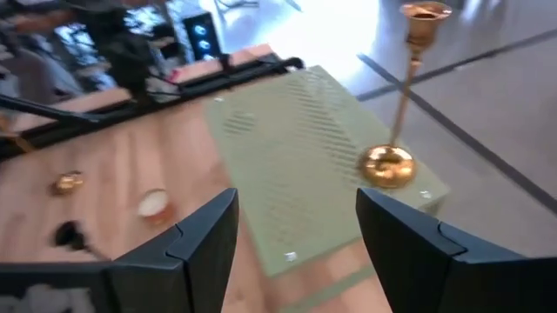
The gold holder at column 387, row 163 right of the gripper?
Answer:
yep
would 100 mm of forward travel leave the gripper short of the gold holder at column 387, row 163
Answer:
yep
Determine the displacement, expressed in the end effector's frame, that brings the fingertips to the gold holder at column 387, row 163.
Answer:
right 123 mm / down 75 mm / forward 222 mm
